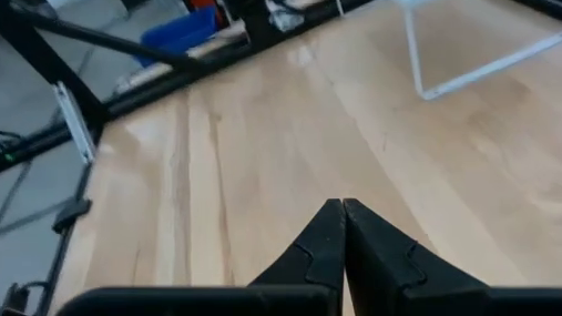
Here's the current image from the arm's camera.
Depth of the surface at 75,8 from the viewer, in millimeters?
4716 mm.
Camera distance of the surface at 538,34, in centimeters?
43 cm.
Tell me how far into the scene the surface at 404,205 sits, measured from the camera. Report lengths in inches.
14 in.
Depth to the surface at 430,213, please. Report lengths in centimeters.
33 cm.
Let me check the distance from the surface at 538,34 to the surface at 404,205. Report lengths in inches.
12 in.
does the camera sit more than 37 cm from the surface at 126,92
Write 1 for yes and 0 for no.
1
